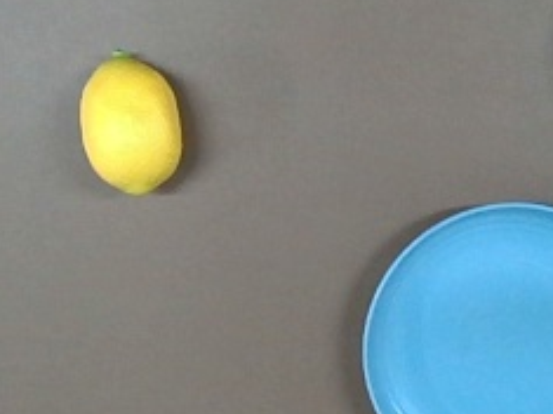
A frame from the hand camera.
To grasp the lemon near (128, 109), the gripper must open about 5.9 centimeters.
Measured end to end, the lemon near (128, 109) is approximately 9.0 centimeters.
